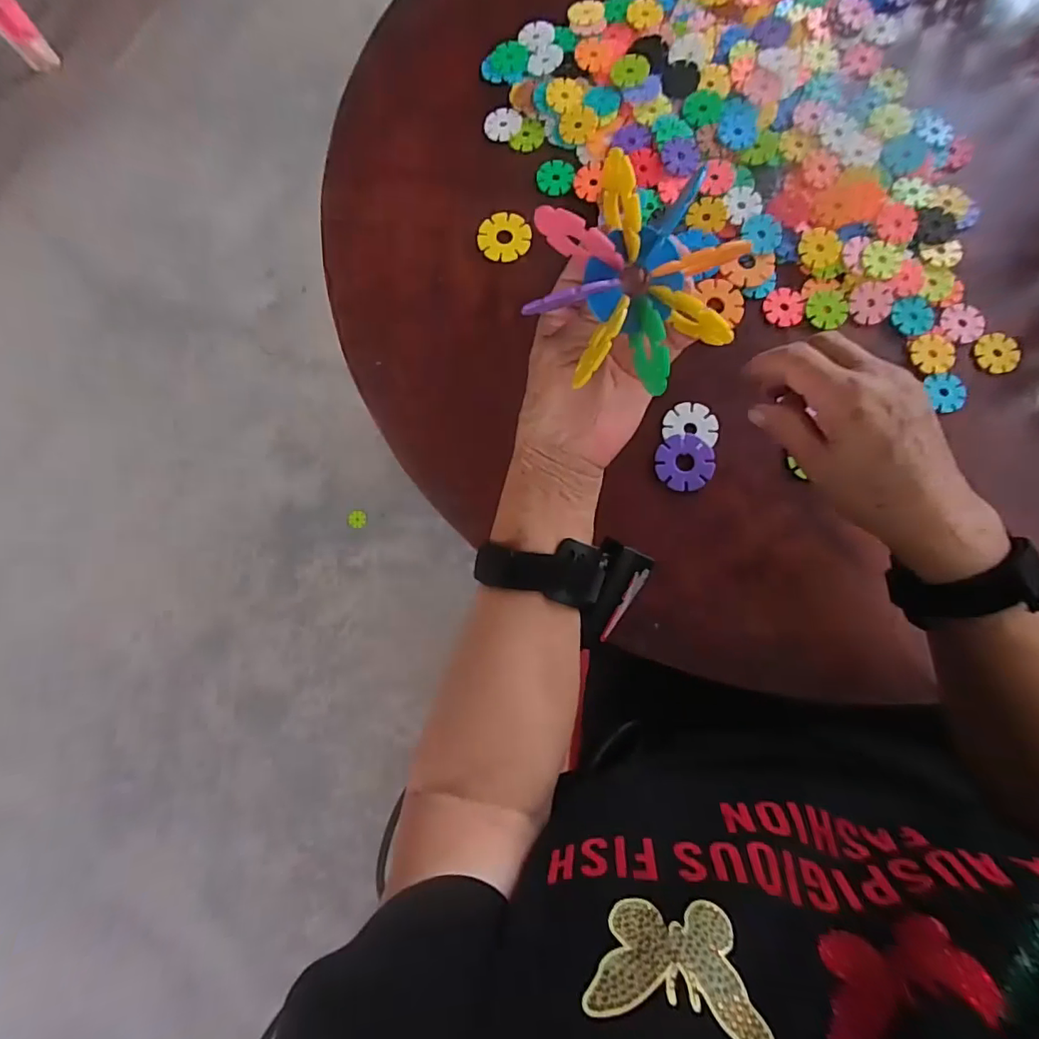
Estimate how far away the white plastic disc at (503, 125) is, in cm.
45.1
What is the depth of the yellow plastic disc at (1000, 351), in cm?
40.2
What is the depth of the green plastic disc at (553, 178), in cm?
44.1
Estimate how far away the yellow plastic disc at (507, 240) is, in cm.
43.4
